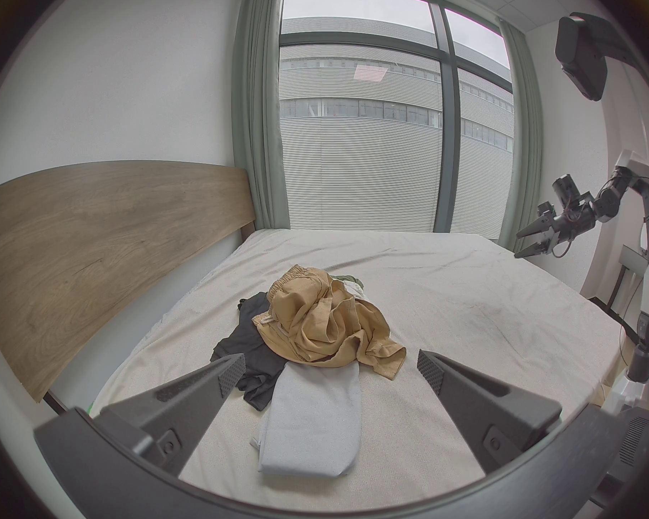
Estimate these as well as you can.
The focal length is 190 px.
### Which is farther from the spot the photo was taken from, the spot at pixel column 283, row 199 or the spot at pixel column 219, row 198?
the spot at pixel column 283, row 199

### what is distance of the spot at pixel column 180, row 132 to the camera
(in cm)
~60.6 centimeters

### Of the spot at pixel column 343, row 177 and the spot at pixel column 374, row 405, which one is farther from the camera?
the spot at pixel column 343, row 177

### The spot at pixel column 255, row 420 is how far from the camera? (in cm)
~23.8 centimeters

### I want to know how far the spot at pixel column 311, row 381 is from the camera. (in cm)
~30.9 centimeters

